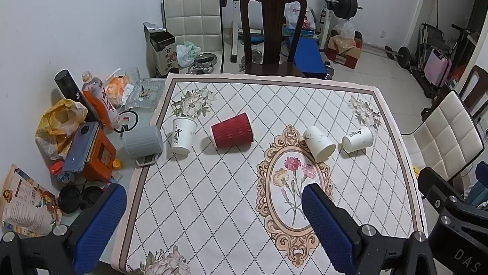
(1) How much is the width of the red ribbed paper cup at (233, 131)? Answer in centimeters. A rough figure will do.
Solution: 7 centimeters
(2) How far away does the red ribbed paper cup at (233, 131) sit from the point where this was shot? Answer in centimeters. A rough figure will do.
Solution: 56 centimeters
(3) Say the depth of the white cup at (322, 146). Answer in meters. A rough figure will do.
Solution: 0.51 meters
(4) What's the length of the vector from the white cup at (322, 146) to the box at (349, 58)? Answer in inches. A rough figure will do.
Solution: 78 inches
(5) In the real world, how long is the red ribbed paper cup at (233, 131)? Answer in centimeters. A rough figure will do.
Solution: 11 centimeters
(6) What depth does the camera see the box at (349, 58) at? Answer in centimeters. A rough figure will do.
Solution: 190 centimeters
